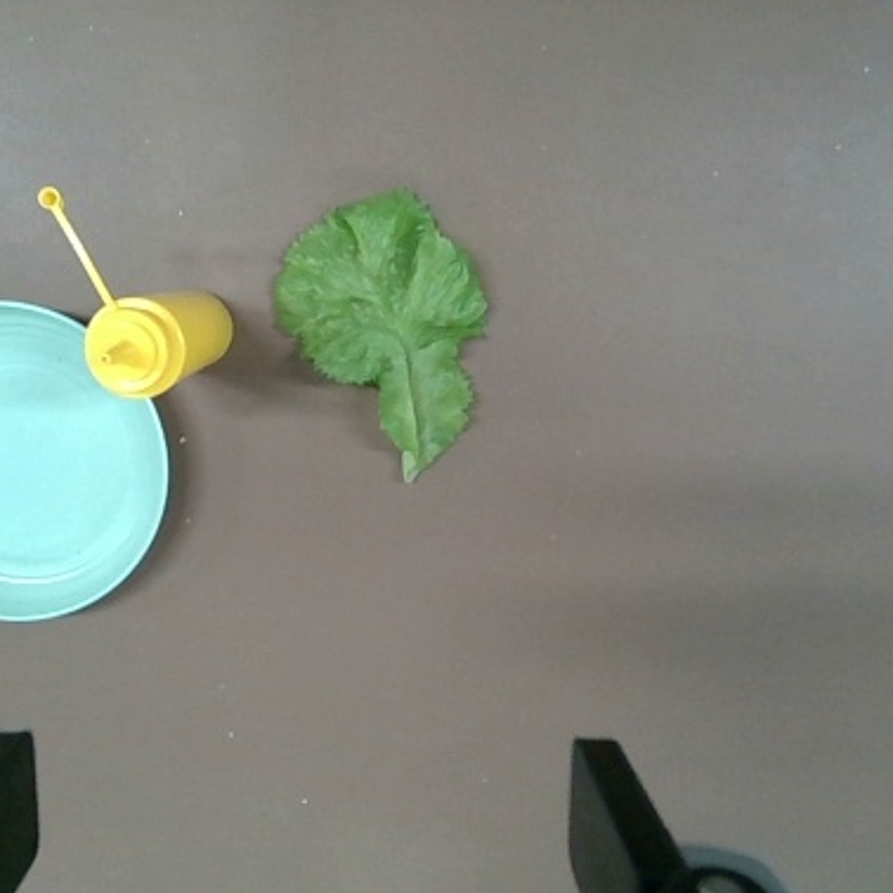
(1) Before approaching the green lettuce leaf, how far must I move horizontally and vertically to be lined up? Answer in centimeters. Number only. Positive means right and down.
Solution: [1.9, -9.3]
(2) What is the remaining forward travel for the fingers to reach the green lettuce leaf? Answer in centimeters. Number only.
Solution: 39.4
